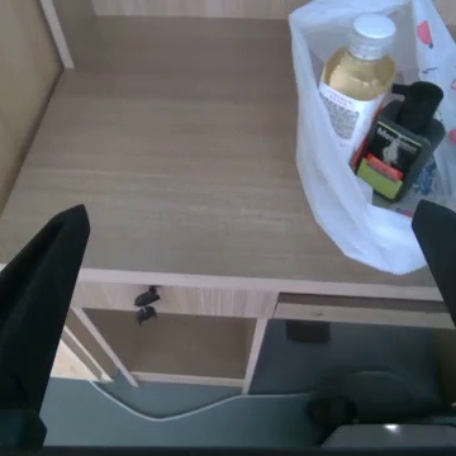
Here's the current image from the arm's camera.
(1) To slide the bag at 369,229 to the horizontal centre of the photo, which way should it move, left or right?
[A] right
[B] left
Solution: B
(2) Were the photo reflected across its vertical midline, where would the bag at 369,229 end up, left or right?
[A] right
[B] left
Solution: B
